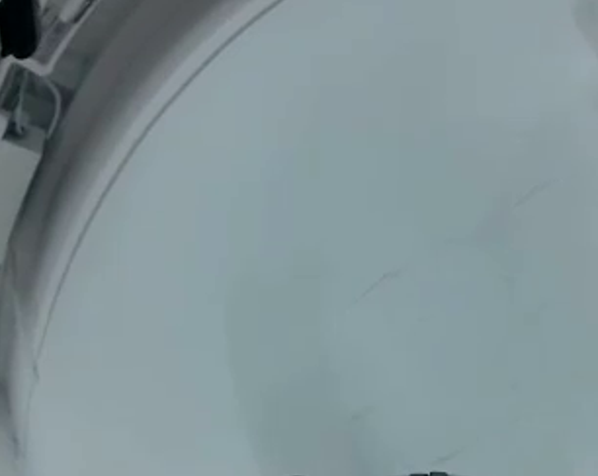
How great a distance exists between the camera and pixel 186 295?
644 mm

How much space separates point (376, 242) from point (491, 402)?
28.6cm

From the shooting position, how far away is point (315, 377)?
0.435 m

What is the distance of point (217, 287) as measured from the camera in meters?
0.595

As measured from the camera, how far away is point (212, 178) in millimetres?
681

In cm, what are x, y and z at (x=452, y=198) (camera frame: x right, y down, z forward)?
(20.9, -6.7, 39.4)

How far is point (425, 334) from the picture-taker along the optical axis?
36.0 centimetres

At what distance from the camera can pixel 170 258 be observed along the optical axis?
0.701m

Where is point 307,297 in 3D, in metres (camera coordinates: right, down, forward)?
(0.011, 0.092, 0.478)

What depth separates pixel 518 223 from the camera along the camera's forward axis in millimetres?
332

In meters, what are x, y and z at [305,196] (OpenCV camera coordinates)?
(0.010, -0.070, 0.530)

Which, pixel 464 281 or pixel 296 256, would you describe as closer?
pixel 464 281

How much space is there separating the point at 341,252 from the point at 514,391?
0.327 meters

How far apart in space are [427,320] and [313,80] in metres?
0.503

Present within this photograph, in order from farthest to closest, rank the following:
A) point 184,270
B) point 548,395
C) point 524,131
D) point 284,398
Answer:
1. point 184,270
2. point 284,398
3. point 524,131
4. point 548,395

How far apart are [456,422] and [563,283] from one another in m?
0.245

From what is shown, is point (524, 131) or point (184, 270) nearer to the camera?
point (524, 131)

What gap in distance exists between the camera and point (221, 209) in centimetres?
63.8

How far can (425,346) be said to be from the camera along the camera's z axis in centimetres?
35.5

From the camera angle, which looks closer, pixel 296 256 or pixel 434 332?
pixel 434 332

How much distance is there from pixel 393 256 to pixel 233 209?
0.336 metres

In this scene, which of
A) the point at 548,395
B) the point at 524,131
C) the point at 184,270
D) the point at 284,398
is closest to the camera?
the point at 548,395

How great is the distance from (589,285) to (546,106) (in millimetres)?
288
